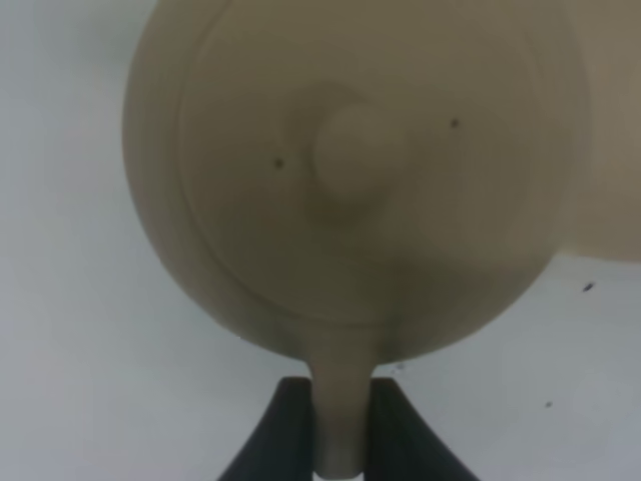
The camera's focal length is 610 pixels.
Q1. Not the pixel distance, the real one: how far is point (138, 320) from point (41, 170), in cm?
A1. Approx. 9.0 cm

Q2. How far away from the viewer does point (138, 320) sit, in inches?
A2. Approx. 12.3 in

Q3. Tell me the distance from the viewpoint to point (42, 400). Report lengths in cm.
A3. Approx. 34.9 cm

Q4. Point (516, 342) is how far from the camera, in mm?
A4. Approx. 272 mm

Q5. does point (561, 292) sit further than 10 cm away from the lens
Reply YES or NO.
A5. YES

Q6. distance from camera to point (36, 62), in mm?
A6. Approx. 230 mm

